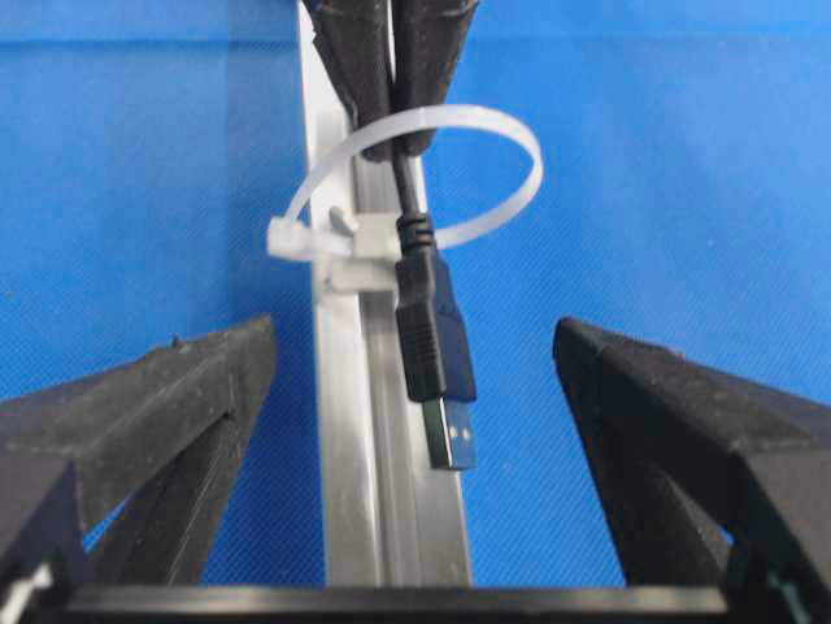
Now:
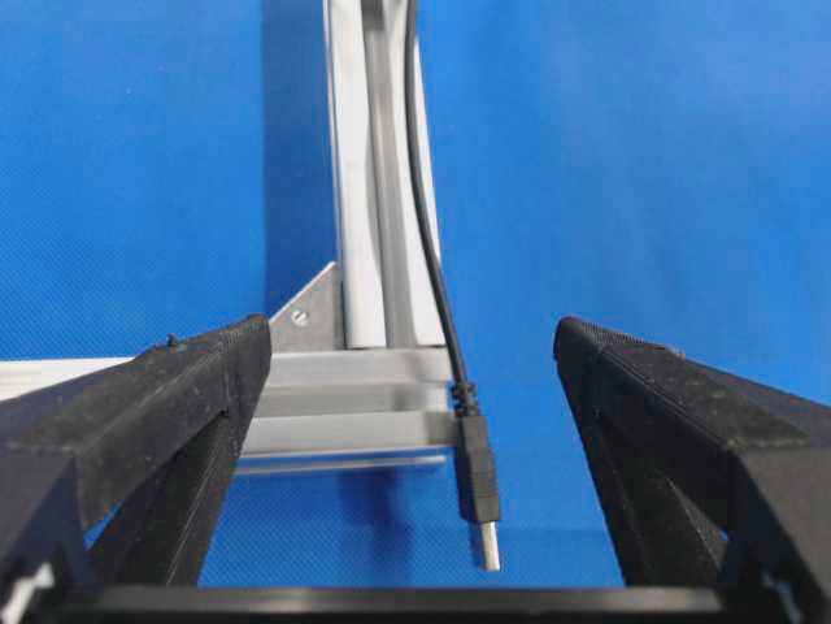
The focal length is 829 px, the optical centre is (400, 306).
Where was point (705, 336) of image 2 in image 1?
out of view
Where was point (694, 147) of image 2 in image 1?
out of view
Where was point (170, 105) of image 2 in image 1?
hidden
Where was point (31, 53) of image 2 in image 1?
out of view
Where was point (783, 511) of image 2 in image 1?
on the gripper
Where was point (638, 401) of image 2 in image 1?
on the gripper
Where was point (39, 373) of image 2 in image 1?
out of view
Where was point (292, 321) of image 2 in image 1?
out of view
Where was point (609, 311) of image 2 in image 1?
out of view
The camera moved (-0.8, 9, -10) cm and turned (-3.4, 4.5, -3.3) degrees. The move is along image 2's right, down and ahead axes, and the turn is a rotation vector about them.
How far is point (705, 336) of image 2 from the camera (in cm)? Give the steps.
Match in image 1: out of view, so can't triangulate
Depth by eye ≈ 28.9 cm
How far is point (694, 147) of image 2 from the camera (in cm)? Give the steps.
Match in image 1: out of view, so can't triangulate
Depth by eye ≈ 32.3 cm
